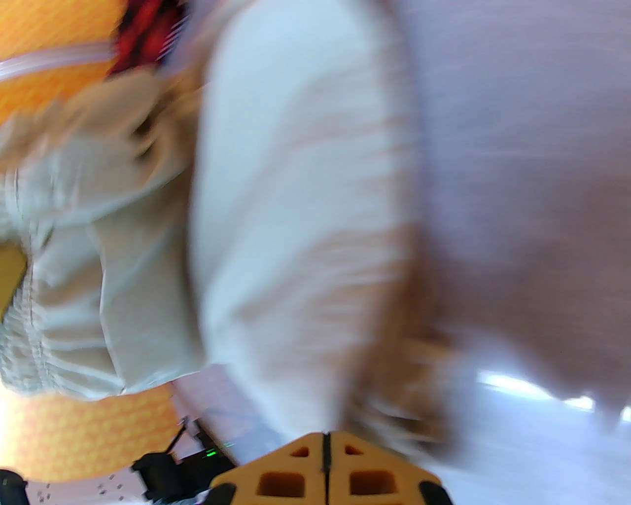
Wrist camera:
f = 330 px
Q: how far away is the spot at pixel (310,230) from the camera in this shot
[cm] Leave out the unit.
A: 13.6
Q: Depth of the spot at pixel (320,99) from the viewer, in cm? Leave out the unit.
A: 12.2
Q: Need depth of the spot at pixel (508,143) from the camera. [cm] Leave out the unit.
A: 8.2
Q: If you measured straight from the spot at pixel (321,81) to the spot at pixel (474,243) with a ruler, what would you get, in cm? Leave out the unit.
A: 8.6
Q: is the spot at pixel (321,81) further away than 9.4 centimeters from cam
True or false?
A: true
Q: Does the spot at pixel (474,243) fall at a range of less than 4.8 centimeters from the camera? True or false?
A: false
